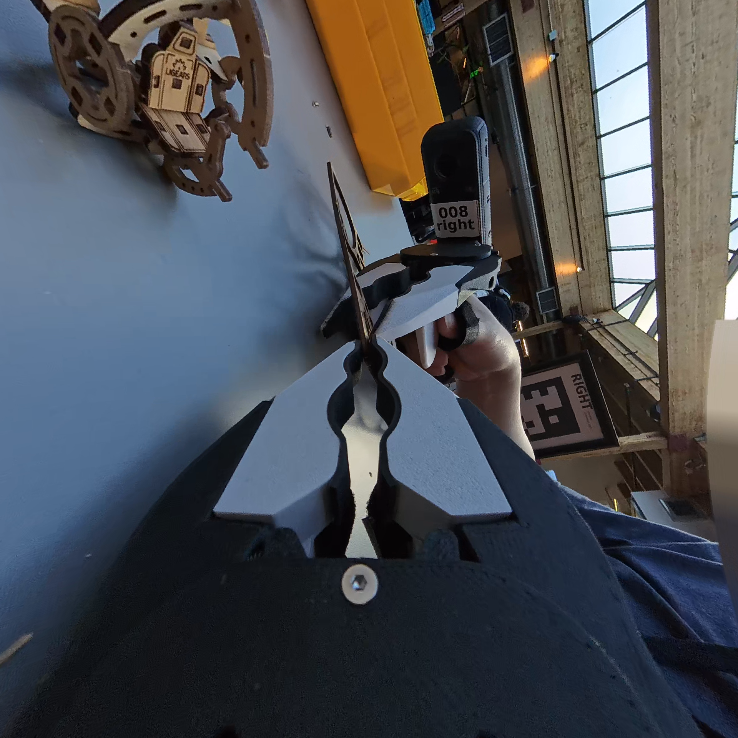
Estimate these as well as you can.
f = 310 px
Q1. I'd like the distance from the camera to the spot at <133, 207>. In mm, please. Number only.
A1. 96

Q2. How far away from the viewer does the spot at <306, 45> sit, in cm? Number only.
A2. 29.6

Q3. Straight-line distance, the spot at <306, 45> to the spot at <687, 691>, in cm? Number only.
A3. 58.9

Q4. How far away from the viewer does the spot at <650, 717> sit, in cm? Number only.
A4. 4.0

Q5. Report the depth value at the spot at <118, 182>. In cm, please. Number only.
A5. 9.3

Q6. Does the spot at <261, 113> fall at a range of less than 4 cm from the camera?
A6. No

